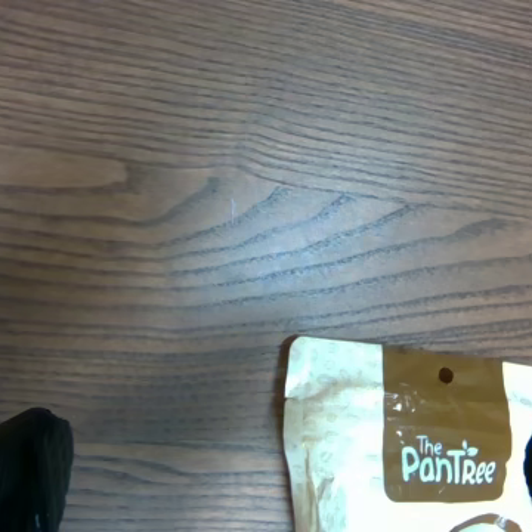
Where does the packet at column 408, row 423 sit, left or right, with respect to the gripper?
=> right
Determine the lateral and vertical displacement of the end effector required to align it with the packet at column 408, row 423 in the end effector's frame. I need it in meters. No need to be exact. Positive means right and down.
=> [0.05, 0.08]
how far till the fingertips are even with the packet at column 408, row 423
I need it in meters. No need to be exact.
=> 0.09
